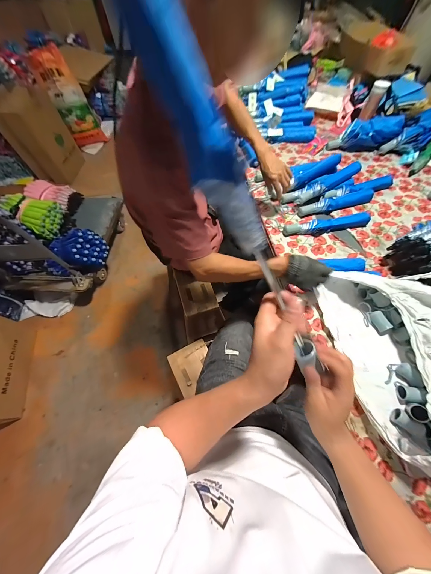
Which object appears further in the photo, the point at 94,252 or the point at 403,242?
the point at 94,252

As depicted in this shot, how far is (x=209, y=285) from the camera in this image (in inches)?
32.86

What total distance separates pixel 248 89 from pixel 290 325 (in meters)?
1.45

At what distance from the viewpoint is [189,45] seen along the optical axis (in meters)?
0.15

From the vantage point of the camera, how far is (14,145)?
5.951 ft

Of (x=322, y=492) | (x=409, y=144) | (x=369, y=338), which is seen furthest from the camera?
(x=409, y=144)

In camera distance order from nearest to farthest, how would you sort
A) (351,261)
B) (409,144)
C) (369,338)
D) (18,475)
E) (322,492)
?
(322,492), (369,338), (351,261), (409,144), (18,475)

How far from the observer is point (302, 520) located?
0.26 metres

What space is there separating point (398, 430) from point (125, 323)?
1.40 m

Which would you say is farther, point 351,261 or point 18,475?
point 18,475

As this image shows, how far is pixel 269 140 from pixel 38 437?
207.2 centimetres

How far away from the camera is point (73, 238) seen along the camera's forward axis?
4.183 feet

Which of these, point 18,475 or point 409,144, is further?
point 18,475

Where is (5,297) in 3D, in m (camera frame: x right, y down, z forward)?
(-1.364, 0.070, 1.337)

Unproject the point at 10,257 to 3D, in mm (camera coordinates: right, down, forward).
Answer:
(-1248, -182, 1252)

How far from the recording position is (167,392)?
1.23 m

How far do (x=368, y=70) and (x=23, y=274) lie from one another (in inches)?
94.64

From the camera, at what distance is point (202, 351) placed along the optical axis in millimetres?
719

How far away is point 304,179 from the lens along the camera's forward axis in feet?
2.93

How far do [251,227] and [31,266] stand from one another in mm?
1648

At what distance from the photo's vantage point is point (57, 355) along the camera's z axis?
52.50 inches

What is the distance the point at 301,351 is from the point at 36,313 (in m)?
1.83

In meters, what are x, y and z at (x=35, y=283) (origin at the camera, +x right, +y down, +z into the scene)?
(-1.170, -0.022, 1.340)
